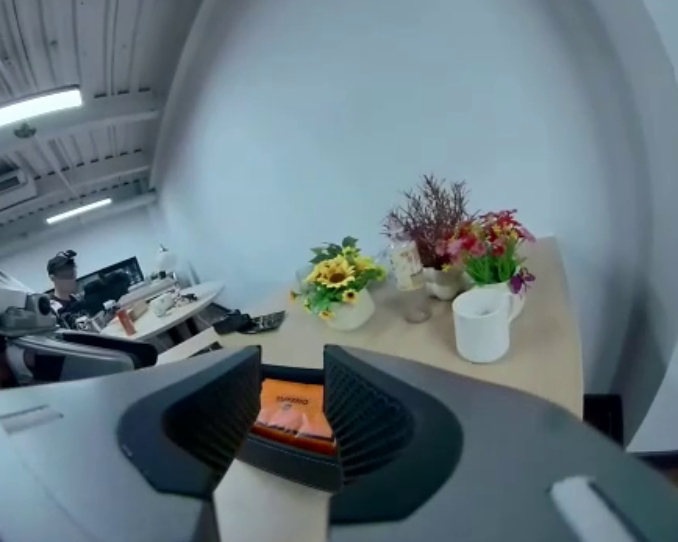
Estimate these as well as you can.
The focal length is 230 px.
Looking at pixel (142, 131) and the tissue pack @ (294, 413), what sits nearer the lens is the tissue pack @ (294, 413).
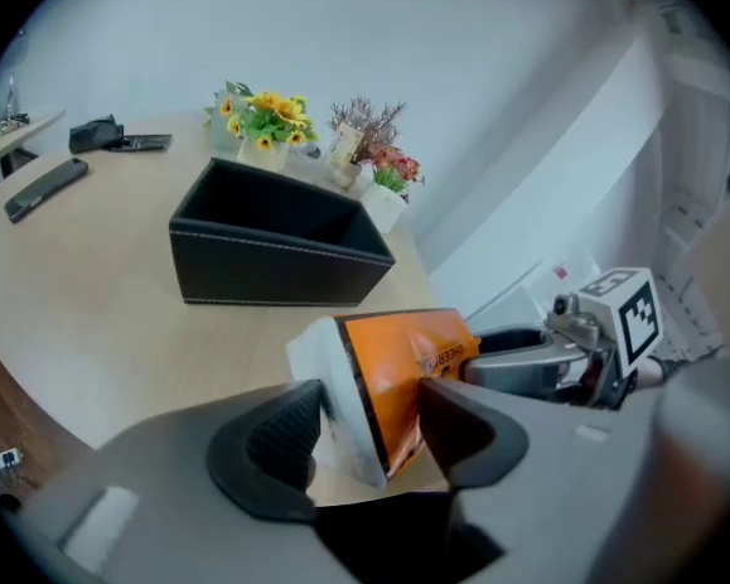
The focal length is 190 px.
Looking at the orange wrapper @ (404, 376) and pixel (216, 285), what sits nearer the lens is the orange wrapper @ (404, 376).
